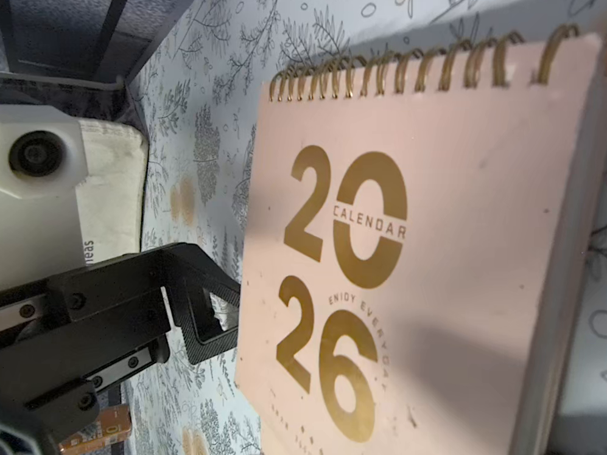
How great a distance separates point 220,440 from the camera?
0.31 meters

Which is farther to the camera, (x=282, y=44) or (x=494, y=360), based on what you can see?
(x=282, y=44)

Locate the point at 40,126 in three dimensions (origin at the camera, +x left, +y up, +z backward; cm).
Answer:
(10.7, 3.9, -20.5)

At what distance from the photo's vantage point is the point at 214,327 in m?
0.26

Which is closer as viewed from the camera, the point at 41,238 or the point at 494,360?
the point at 494,360

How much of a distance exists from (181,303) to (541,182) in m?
0.23

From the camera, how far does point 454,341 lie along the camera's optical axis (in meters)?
0.09

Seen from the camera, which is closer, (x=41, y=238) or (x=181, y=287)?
(x=41, y=238)

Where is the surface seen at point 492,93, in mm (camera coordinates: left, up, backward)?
(-39, 26, -79)

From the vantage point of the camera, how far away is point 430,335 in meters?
0.09

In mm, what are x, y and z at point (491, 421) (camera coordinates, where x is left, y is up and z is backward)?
(-39, -38, -77)

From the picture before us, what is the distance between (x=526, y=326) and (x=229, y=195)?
220 millimetres

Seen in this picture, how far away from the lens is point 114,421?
67.6 cm

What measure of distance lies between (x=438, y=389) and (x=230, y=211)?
19.8 centimetres

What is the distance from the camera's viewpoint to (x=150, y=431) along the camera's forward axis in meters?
0.55

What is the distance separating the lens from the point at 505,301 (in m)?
0.07

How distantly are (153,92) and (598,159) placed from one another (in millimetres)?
439

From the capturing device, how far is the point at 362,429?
0.379 ft

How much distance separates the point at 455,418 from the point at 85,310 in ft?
0.66

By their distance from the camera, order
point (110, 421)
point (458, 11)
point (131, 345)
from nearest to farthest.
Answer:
point (458, 11) < point (131, 345) < point (110, 421)

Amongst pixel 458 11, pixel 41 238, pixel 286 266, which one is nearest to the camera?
pixel 458 11

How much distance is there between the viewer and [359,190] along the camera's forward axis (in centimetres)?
11.9

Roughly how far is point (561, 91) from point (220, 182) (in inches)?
9.36
